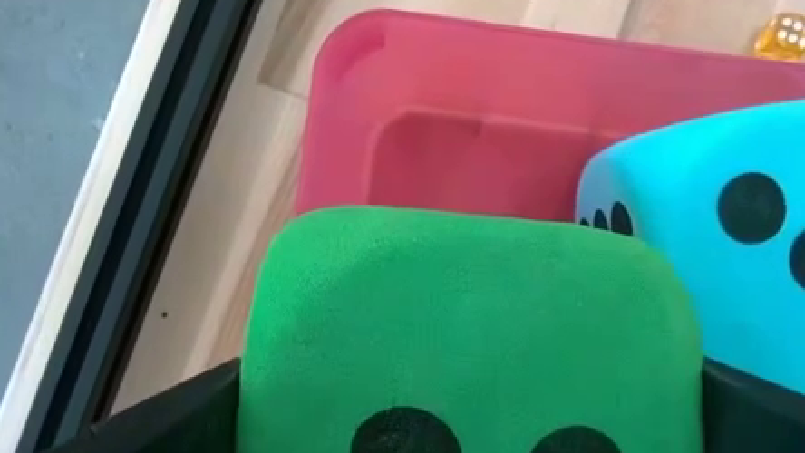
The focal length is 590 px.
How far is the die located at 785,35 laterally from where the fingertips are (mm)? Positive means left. -123
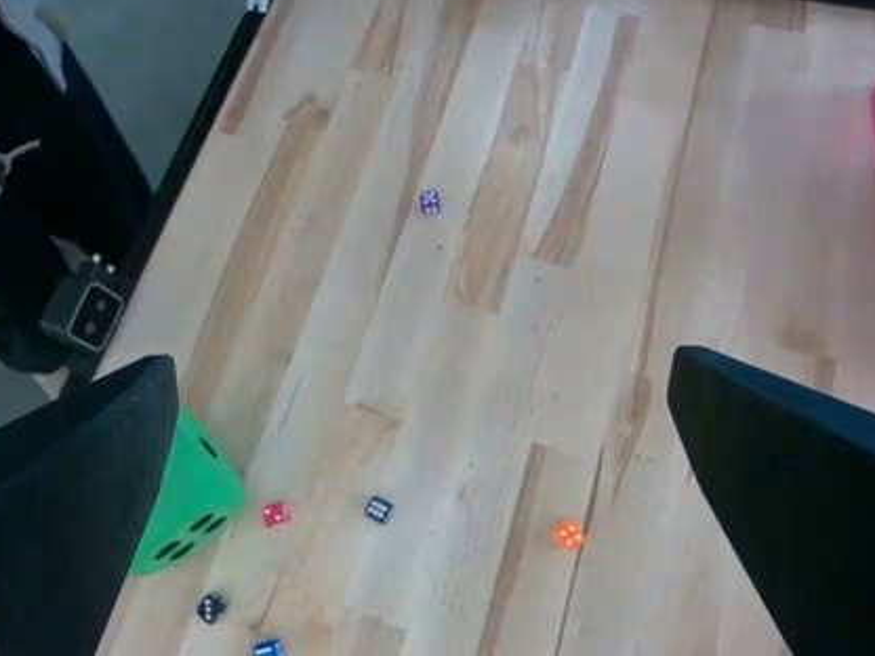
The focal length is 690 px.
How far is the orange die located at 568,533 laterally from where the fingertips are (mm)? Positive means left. -113
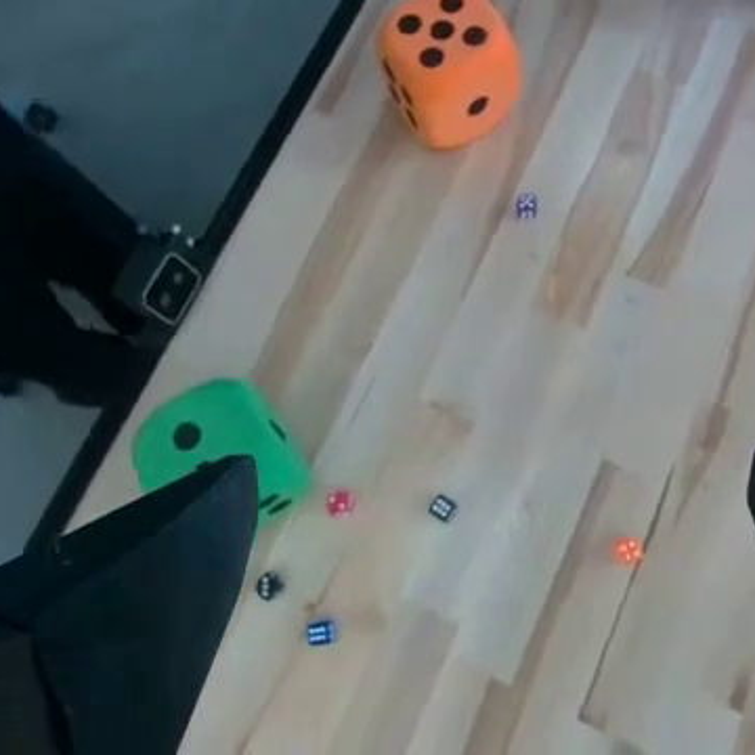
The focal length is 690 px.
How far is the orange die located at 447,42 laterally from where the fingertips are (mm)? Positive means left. +16
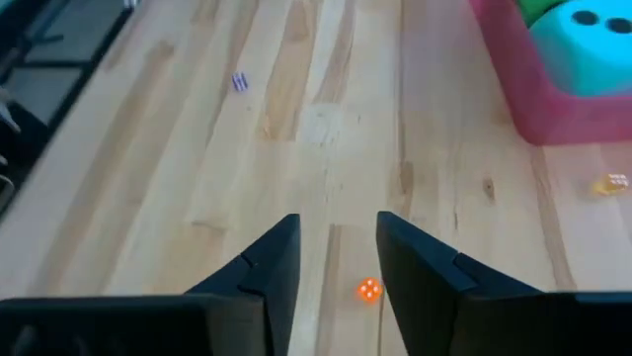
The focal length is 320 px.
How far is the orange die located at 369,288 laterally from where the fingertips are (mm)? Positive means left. -31
